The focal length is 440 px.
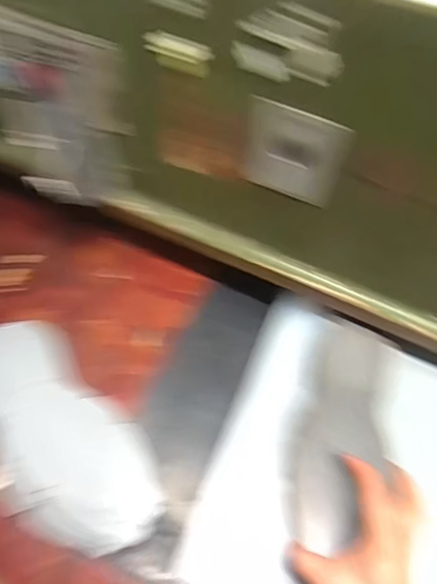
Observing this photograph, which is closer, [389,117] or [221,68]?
[221,68]

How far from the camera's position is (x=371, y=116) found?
53.1cm

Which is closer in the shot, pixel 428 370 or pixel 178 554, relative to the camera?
pixel 178 554

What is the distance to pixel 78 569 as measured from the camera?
0.409m

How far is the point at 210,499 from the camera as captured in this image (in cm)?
42.7

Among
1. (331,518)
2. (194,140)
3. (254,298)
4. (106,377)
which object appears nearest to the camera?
(331,518)

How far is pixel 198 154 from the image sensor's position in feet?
1.449

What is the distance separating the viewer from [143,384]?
19.26 inches

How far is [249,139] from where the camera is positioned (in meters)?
0.390

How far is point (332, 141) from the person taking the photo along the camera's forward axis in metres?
0.361

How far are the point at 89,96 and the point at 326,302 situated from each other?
13.63 inches

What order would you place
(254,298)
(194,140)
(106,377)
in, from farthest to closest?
(254,298), (106,377), (194,140)

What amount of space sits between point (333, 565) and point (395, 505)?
0.077 meters

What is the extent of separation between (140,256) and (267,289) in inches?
7.18

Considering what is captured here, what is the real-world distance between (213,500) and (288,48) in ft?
1.313

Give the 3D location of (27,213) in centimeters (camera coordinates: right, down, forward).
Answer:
(-29.6, -12.1, 67.7)

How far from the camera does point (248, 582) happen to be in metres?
0.391

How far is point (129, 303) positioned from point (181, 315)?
0.225 feet

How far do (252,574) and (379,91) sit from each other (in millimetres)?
525

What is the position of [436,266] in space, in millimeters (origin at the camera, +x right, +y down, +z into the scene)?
(262, -31, 524)

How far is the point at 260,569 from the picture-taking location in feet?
1.299

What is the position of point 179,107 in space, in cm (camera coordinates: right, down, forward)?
(-3.7, -17.5, 41.4)

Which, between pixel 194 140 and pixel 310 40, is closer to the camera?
pixel 310 40
